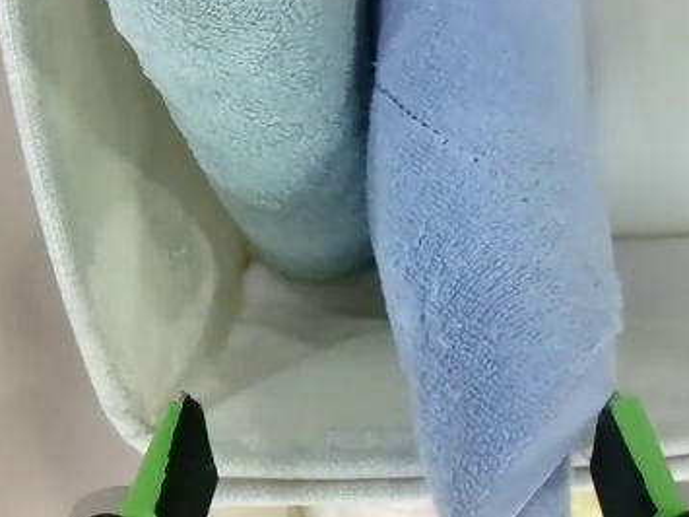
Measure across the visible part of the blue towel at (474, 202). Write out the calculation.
Real size: about 5.7 cm
Endpoints: (371, 213), (597, 191)
Size in pixels = sqrt((597 - 371)^2 + (213 - 191)^2) = 227 px
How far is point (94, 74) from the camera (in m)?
0.185
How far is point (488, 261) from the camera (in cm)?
15.7
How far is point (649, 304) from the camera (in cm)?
26.4
